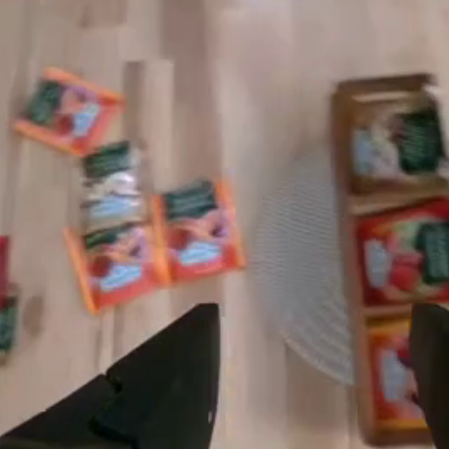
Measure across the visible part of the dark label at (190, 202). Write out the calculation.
Actual size: about 4.2 cm
Opposite edges: (164, 213), (213, 194)
Apparent size = sqrt((213 - 164)^2 + (213 - 194)^2) = 53 px
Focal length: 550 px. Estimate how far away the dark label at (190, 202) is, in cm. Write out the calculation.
Depth = focal length * actual size / apparent size = 550 * 4.2 / 53 = 43.6 cm
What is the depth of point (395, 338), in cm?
36.1
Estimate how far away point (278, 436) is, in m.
0.39
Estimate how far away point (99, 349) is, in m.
0.42
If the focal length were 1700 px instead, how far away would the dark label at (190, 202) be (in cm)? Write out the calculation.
Depth = focal length * actual size / apparent size = 1700 * 4.2 / 53 = 134.7 cm
